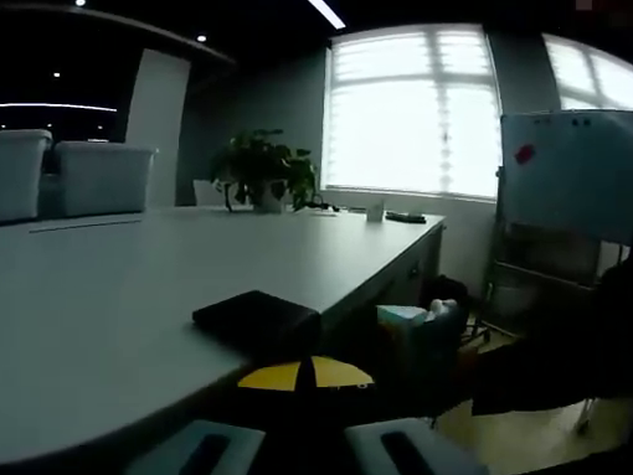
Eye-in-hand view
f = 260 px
Relative to the camera, is the spot at pixel (199,300) nearer than the spot at pixel (375,92)?
[A] No
[B] Yes
[B] Yes

What is the depth value of the spot at pixel (348,145)?
[A] 1.33 m
[B] 4.54 m
[C] 2.46 m
[D] 8.38 m
[C] 2.46 m

Measure the spot at pixel (348,145) to the spot at pixel (433,106), straight line.
[A] 0.94 m
[B] 1.98 m
[C] 4.17 m
[A] 0.94 m

Please report the distance between the lens and the spot at pixel (268,151).
[A] 0.94 m
[B] 1.56 m
[C] 2.57 m
[A] 0.94 m

Of the two, the spot at pixel (291,144) and the spot at pixel (433,106), which is closest to the camera?
[A] the spot at pixel (433,106)
[B] the spot at pixel (291,144)
[A] the spot at pixel (433,106)

distance camera the spot at pixel (314,88)
[A] 2.55 m
[B] 1.62 m
[C] 6.28 m
[D] 4.00 m
[A] 2.55 m

Estimate, in the real 3D scene, the distance from the spot at pixel (314,88) to the spot at pixel (375,92).
[A] 0.70 m
[B] 0.44 m
[C] 0.27 m
[D] 1.13 m
[A] 0.70 m

what's the real distance the spot at pixel (291,144) to the spot at pixel (199,300)
[A] 1.66 m
[B] 4.77 m
[C] 2.81 m
[C] 2.81 m

